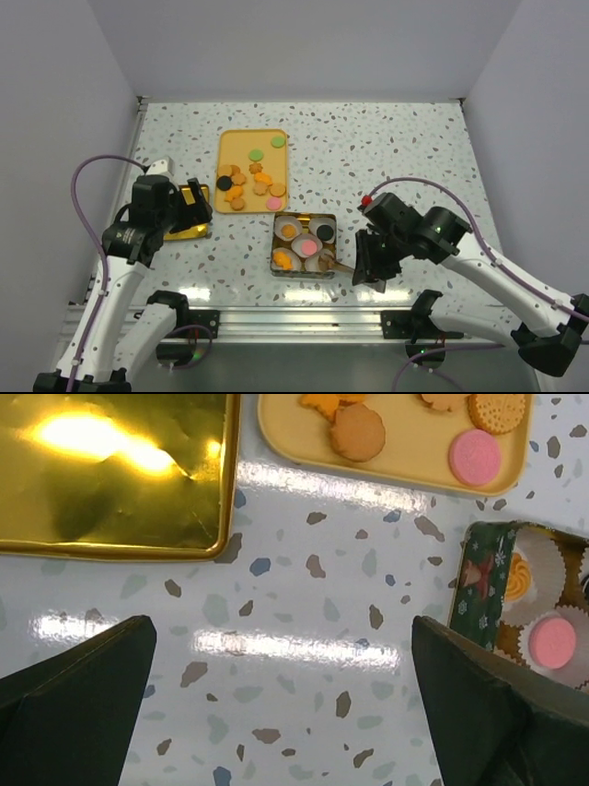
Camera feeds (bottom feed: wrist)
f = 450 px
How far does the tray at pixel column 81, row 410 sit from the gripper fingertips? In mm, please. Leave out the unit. 219
